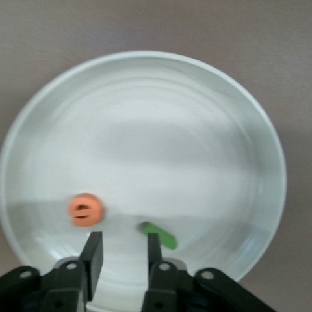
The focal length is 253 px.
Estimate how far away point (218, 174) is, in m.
0.191
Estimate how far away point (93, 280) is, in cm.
13.2
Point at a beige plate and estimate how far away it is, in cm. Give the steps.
Position in the image: (141, 97)
Endpoints: (0, 220), (277, 136)
Size in pixels = sqrt((277 - 0)**2 + (220 - 136)**2) = 289 px
Physical size ~ 19.4 cm
Depth = focal length * physical size / size in pixels = 253 * 19.4 / 289 = 17.0 cm
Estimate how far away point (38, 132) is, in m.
0.168
